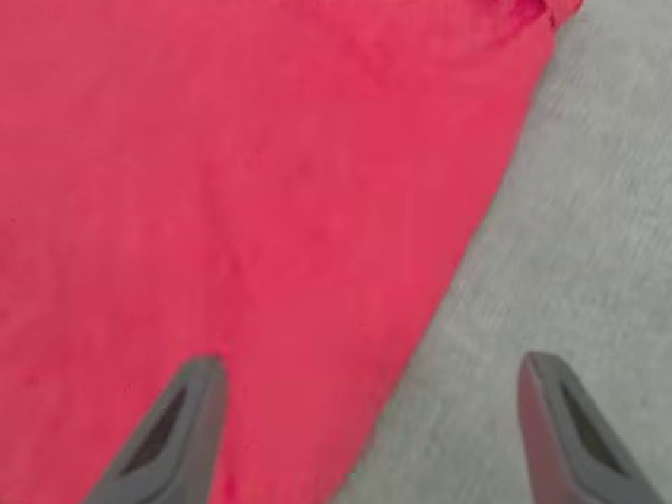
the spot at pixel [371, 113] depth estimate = 25.9 centimeters
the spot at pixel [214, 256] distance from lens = 23.7 centimeters
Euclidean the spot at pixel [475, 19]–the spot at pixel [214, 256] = 13.0 centimeters
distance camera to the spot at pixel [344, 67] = 27.1 centimeters
